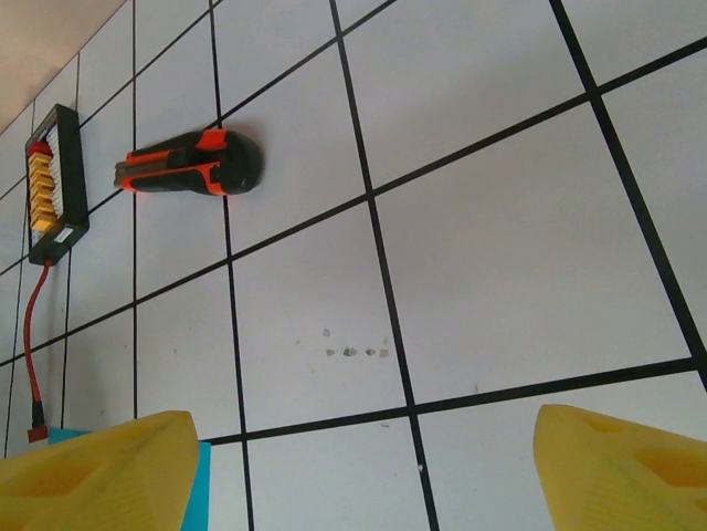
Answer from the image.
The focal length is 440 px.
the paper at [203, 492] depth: 0.235 m
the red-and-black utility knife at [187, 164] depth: 0.272 m
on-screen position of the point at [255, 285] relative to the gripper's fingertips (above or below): above
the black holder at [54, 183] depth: 0.383 m
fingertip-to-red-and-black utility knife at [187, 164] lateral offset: 0.107 m to the left
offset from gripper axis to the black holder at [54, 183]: 0.268 m to the left, 0.030 m down
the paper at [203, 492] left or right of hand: left
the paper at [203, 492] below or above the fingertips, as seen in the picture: below
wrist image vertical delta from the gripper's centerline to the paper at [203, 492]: 0.140 m down
